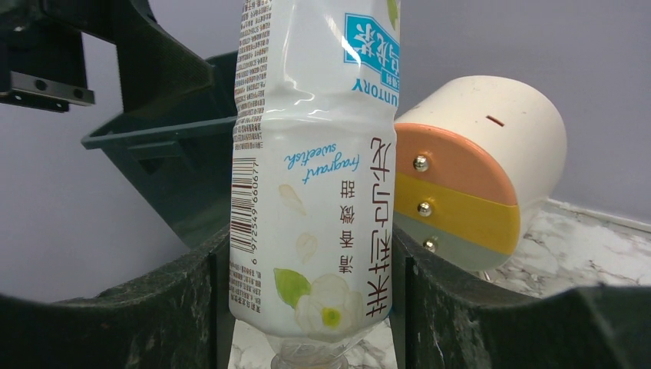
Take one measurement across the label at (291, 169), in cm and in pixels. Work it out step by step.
True size: about 5.3 cm
Edge pixels: (232, 168), (395, 173)
Size in the image = sqrt((395 - 232)^2 + (173 - 168)^2) = 163 px
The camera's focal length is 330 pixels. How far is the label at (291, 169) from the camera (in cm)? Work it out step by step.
Depth = focal length * true size / size in the image = 330 * 5.3 / 163 = 10.7 cm
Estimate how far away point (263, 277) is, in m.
0.10
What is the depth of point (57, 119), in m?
0.55
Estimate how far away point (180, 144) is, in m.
0.37
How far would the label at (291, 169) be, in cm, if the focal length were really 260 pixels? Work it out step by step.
Depth = focal length * true size / size in the image = 260 * 5.3 / 163 = 8.5 cm
